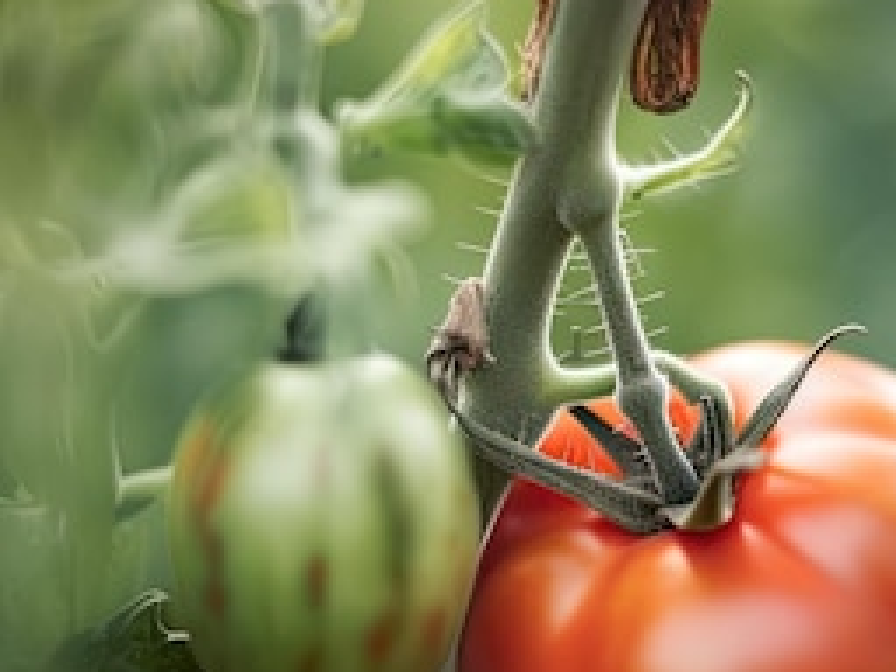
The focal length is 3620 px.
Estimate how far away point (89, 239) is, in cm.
43.6
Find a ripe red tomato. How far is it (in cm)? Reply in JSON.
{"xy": [747, 652], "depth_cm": 45.1}
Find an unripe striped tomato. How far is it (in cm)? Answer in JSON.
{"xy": [323, 540], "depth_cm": 40.6}
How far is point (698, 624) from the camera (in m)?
0.451
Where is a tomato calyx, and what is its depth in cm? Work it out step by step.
Location: (631, 456)
Edges: (477, 453), (761, 446)
Apparent span = √((761 − 477)² + (453 − 446)²) = 284 px
Real span ≈ 3.6 cm
Depth = focal length × real span ÷ apparent span = 3620 × 3.6 ÷ 284 = 45.9 cm
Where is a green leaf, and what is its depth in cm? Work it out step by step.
Location: (442, 103)
Edges: (344, 141), (505, 75)
Apparent span = √((505 − 344)² + (141 − 75)²) = 174 px
Real span ≈ 2.0 cm
Depth = focal length × real span ÷ apparent span = 3620 × 2.0 ÷ 174 = 41.6 cm
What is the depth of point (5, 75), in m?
0.436
